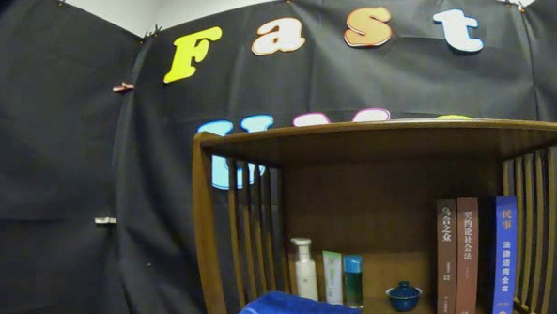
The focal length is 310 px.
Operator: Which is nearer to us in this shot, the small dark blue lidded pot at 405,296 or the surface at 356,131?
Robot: The surface at 356,131
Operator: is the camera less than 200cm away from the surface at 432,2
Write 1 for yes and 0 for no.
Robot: 1
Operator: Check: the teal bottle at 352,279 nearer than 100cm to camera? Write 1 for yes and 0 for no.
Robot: 1
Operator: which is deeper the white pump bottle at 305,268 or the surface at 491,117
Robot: The surface at 491,117
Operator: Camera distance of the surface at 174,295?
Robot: ~115.7cm
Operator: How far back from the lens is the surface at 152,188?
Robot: ~126.6cm
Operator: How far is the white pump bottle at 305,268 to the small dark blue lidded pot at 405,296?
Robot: ~21.7cm
